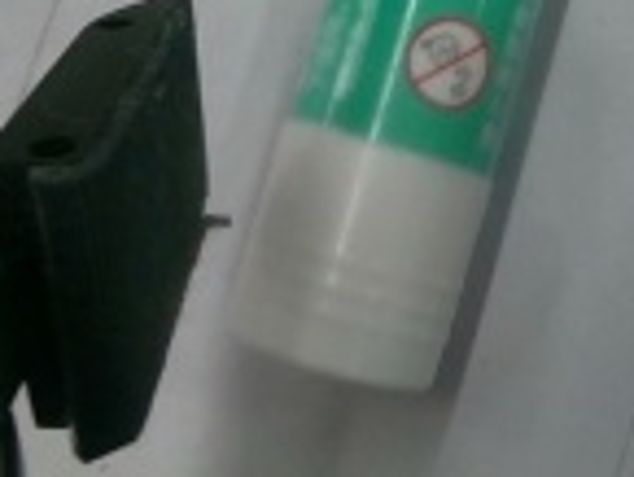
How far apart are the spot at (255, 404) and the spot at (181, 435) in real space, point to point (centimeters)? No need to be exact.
1 centimeter
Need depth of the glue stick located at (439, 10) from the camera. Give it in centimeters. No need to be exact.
10 centimeters
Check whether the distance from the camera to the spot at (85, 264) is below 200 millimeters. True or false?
true
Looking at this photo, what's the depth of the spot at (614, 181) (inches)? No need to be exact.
5 inches
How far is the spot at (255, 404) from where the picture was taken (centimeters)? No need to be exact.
13 centimeters
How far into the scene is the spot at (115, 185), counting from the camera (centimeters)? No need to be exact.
7 centimeters
